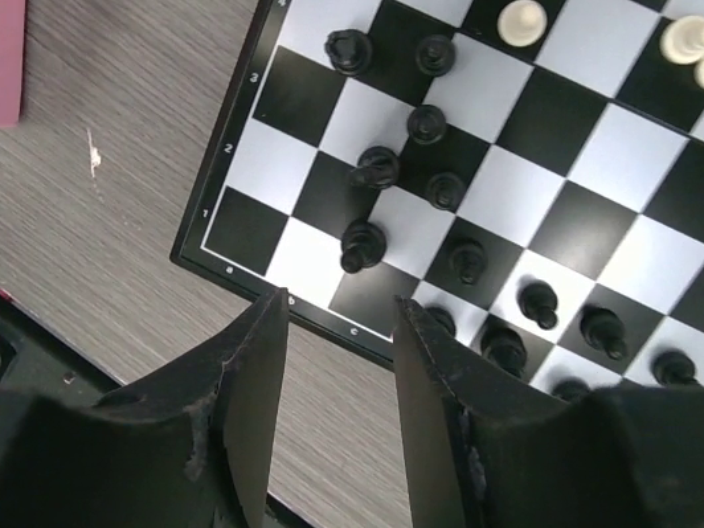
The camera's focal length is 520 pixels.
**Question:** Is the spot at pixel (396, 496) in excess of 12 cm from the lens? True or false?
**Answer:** true

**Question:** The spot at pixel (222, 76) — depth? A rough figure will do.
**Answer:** 23 cm

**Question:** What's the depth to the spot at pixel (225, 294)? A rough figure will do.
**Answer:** 26 cm

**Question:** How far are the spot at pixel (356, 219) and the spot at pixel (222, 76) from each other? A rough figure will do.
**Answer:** 9 cm

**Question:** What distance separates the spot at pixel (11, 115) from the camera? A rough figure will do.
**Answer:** 24 cm

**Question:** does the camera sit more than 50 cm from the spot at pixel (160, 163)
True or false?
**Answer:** false

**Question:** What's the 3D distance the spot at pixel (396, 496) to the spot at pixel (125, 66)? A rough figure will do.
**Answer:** 25 cm

